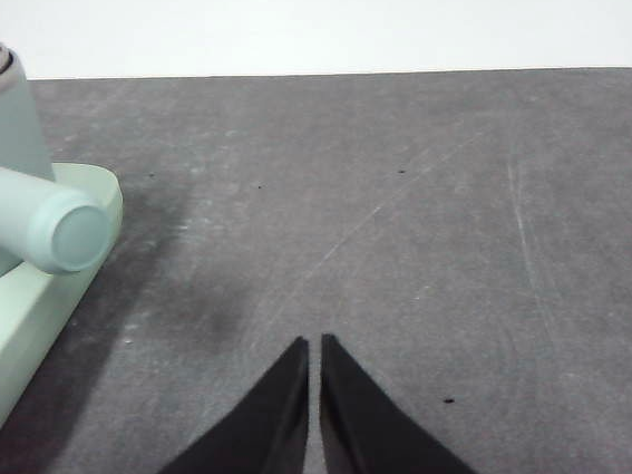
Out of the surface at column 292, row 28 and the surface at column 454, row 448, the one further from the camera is the surface at column 292, row 28.
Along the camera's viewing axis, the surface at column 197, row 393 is 26cm out.
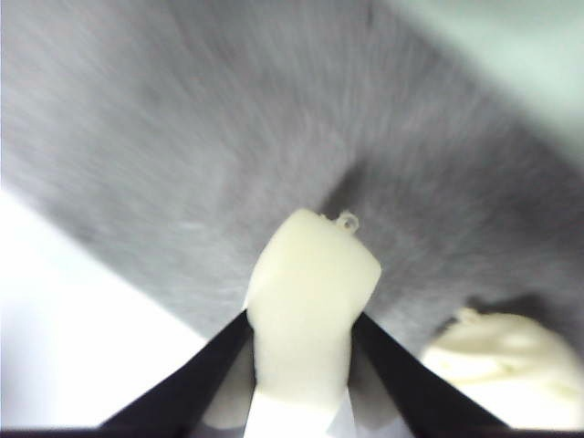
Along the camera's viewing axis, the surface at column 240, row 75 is 15cm out.
